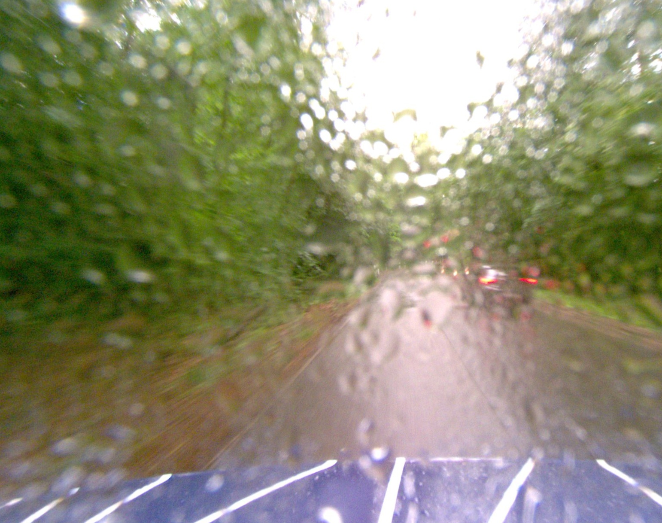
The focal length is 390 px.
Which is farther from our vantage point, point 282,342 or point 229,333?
point 229,333

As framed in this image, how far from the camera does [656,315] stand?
9665mm

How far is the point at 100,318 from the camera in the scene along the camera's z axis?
294 inches

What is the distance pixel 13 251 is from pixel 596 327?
11.4 metres

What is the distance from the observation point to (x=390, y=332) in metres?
9.11

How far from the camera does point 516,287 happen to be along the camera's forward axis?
33.0 feet

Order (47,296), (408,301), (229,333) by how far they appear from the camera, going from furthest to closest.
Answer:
(408,301) > (229,333) > (47,296)

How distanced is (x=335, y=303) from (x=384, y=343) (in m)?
7.91

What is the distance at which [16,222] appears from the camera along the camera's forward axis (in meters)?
8.32

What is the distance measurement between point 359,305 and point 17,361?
1048 cm

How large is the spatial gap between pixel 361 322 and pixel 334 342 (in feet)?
8.13

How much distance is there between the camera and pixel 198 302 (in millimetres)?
11257

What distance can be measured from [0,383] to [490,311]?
9.49m

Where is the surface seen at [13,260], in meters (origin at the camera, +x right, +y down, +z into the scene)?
(-4.13, -0.02, 6.15)

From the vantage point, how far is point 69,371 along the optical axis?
19.1ft

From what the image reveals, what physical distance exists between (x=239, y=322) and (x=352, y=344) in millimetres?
4524

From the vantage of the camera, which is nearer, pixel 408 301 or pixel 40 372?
pixel 40 372

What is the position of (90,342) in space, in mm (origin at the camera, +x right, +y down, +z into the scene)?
(-3520, 1221, 6727)

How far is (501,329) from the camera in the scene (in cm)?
901

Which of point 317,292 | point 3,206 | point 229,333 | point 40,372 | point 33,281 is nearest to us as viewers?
point 40,372

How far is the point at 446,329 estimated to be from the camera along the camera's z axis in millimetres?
9181

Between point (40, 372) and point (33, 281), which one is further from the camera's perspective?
point (33, 281)

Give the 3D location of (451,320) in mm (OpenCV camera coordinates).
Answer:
(3502, 1663, 10622)
